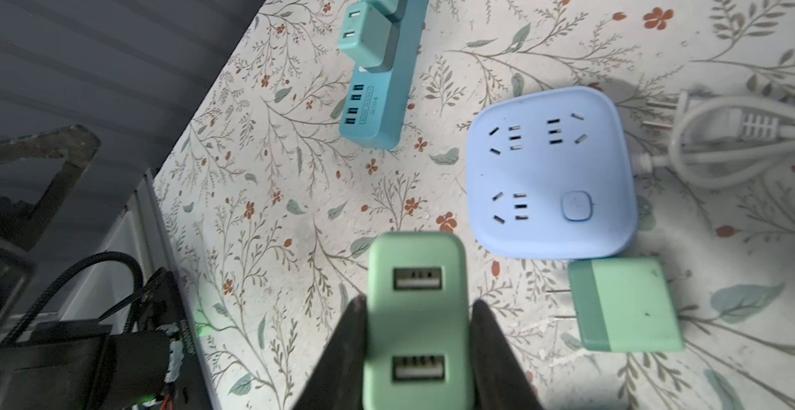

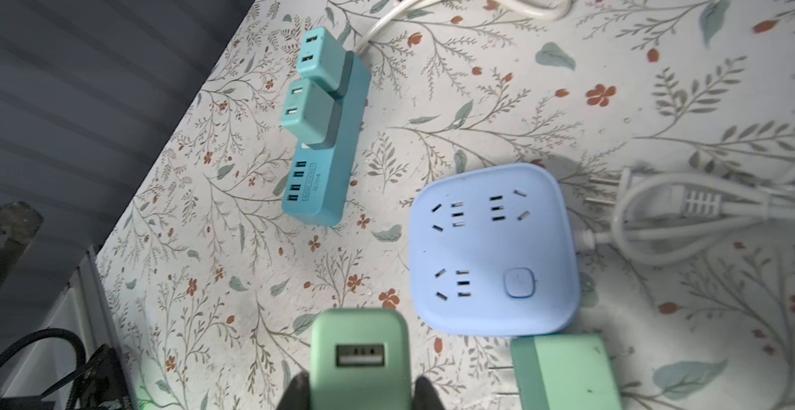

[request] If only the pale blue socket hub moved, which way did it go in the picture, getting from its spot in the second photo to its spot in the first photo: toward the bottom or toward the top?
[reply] Toward the top.
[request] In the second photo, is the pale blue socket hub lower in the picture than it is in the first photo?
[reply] Yes.
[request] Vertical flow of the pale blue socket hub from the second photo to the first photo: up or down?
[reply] Up.
